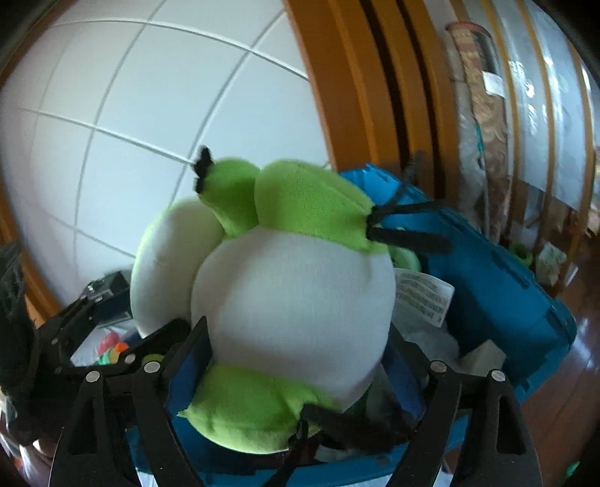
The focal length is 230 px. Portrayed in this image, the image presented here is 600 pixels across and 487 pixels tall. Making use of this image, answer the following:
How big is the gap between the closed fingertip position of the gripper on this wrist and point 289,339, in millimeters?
40

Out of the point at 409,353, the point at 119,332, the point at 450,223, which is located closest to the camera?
the point at 409,353

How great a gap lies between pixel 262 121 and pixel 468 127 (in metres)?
0.757

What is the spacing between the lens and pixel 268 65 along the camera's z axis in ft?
1.768

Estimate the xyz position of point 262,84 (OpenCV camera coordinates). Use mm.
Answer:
(-101, -525, 571)

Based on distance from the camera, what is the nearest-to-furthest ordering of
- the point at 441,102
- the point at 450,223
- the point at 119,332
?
the point at 450,223 < the point at 441,102 < the point at 119,332

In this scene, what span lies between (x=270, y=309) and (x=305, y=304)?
1.5 centimetres

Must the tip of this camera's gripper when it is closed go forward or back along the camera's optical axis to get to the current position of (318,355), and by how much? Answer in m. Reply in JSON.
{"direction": "back", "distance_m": 0.042}

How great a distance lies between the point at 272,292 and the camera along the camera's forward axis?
0.095m

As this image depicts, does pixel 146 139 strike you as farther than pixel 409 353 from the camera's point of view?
Yes

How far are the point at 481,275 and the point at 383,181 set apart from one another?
1.010 ft

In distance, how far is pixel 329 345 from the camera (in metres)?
0.088

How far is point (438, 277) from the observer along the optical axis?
1.019ft

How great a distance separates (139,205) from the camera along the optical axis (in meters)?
0.680

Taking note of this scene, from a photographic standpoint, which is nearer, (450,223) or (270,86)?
(450,223)

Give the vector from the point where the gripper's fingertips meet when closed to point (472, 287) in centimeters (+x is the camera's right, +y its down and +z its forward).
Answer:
(22.6, 0.6, 10.0)

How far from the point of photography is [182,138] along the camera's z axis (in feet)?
1.991

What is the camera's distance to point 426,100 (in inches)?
21.57

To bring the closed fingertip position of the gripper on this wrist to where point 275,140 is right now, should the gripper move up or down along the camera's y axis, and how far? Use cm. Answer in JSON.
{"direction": "up", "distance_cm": 39.8}

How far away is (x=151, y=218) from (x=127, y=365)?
77.7 centimetres

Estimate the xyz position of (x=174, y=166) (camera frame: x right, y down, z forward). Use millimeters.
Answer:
(-396, -287, 647)

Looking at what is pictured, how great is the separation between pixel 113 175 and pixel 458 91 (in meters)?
1.293

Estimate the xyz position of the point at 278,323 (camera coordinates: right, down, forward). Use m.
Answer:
(-0.007, 0.028, 0.091)

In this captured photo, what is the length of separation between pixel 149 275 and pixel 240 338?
8.1cm

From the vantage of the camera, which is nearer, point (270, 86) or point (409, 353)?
point (409, 353)

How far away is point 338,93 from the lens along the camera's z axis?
0.528m

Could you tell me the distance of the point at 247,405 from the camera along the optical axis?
7.8 centimetres
